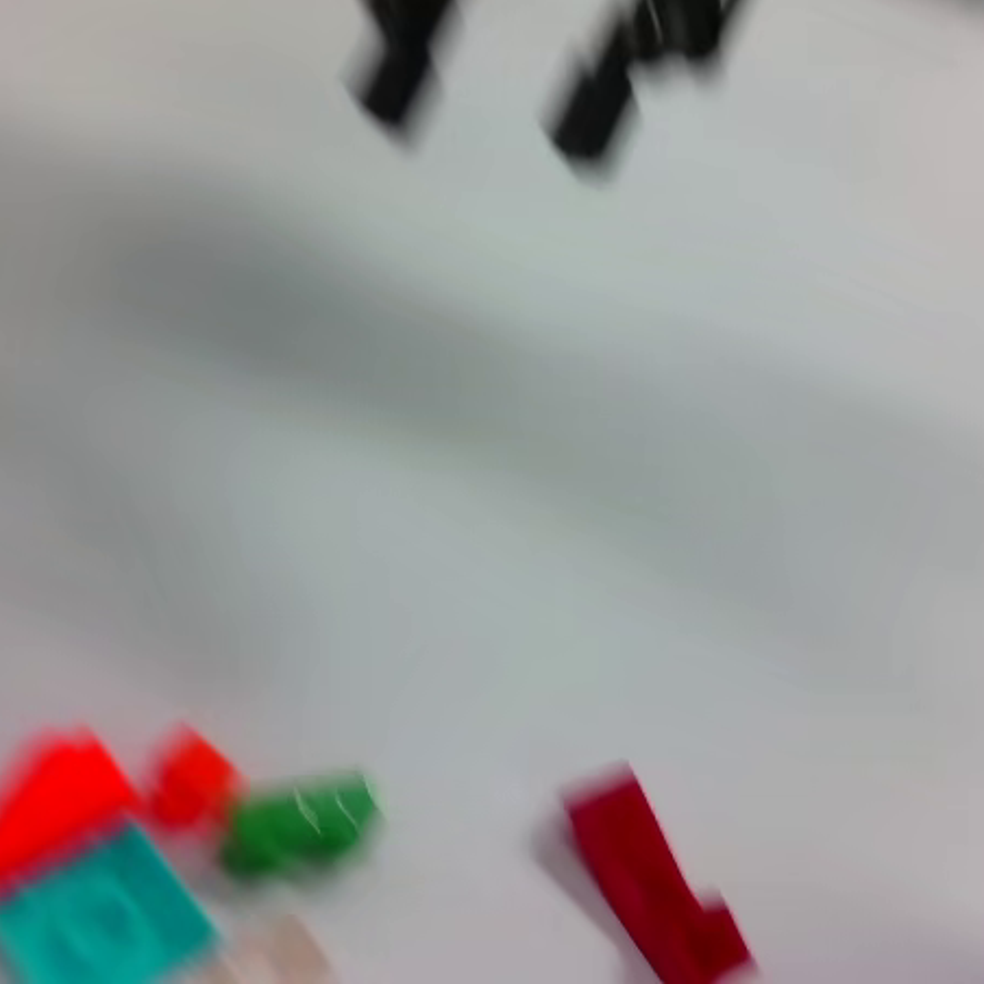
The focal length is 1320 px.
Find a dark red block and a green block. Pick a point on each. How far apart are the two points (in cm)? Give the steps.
Dark red block: at (654, 900), depth ≈ 28.3 cm
Green block: at (299, 821), depth ≈ 26.7 cm
Difference across the image ≈ 7.7 cm
Depth difference = 28.3 − 26.7 = 1.6 cm
Distance = √(difference across the image² + depth difference²) = √(7.7² + 1.6²) = 7.9 cm
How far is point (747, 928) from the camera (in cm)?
28.9
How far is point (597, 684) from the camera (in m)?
0.32
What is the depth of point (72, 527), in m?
0.31
